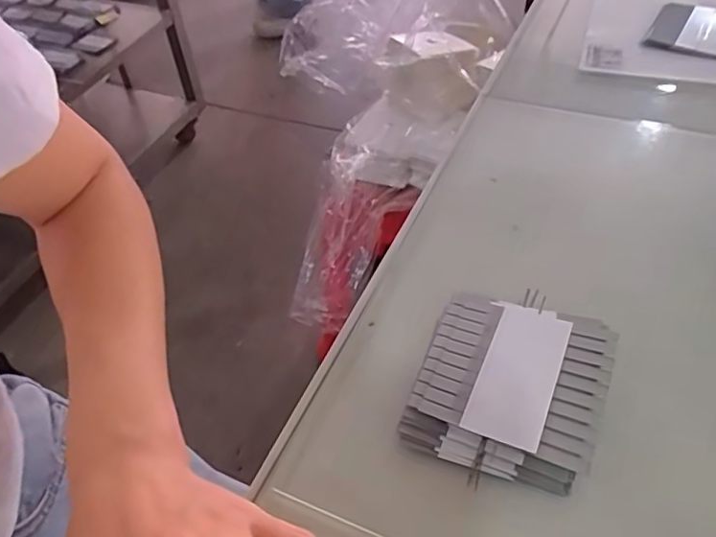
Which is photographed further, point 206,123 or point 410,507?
point 206,123

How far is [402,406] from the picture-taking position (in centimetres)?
29.1

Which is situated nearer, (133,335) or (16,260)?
(133,335)

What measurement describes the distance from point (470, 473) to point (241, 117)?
6.186 feet

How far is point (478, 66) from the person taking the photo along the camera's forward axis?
2.846 feet

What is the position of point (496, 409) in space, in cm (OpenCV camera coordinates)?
(6.5, 6.6, 28.2)

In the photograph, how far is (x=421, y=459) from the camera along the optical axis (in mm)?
280

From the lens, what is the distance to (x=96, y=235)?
339 mm

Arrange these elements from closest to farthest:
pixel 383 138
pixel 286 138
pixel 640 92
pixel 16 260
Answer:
pixel 640 92 → pixel 383 138 → pixel 16 260 → pixel 286 138

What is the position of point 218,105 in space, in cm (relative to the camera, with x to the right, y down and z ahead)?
(-49.0, -57.2, 207.3)

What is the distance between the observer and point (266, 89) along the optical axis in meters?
2.01

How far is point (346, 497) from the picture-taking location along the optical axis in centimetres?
26.8

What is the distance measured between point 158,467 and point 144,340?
7.9cm

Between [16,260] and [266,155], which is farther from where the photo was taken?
[266,155]

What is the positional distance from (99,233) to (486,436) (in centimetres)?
23.9

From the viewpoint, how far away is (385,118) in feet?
2.91

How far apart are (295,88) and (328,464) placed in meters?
1.78

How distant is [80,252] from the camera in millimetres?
336

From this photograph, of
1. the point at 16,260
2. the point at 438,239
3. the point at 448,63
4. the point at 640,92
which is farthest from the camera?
the point at 16,260

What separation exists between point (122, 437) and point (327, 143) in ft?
5.39

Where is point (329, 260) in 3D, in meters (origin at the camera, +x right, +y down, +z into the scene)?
(-0.038, -0.011, 0.789)

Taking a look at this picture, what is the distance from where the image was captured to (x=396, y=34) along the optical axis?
901 mm

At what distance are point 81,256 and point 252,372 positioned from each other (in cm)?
98.0
